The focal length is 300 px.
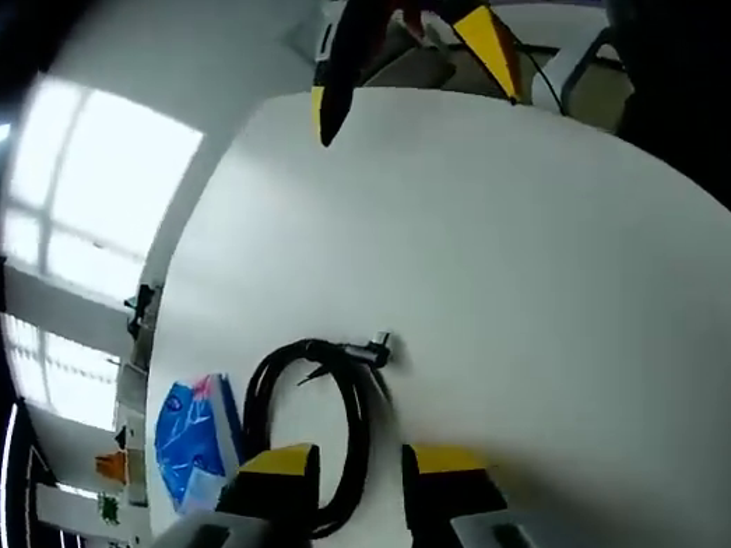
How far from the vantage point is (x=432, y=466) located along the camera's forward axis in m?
0.08

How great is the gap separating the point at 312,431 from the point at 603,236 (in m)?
0.19

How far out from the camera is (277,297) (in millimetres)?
259

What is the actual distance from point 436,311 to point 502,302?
0.109 feet

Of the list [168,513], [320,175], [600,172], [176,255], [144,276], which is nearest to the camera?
[600,172]

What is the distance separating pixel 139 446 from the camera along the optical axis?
2.06m

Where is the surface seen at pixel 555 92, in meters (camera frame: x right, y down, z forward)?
(0.257, -0.260, 0.290)

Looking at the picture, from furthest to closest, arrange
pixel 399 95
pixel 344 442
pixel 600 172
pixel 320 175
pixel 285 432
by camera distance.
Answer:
pixel 320 175 → pixel 399 95 → pixel 285 432 → pixel 344 442 → pixel 600 172

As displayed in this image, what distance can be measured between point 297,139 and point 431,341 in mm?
397

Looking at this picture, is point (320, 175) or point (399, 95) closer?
point (399, 95)

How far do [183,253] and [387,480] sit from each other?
1143mm

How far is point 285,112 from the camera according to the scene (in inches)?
23.54

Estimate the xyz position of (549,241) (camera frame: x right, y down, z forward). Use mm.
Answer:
(78, -16, 109)

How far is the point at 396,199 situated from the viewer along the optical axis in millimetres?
190

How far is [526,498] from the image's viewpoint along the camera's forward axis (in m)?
0.07

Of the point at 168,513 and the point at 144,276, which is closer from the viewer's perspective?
the point at 168,513

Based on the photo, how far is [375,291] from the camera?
0.566 feet

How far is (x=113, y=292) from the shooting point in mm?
2043

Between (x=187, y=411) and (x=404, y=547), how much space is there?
233 mm

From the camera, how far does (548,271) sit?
0.345 ft

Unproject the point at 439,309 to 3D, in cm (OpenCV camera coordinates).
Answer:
(3.5, 1.7, 13.7)

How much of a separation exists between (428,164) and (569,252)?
11.0 cm
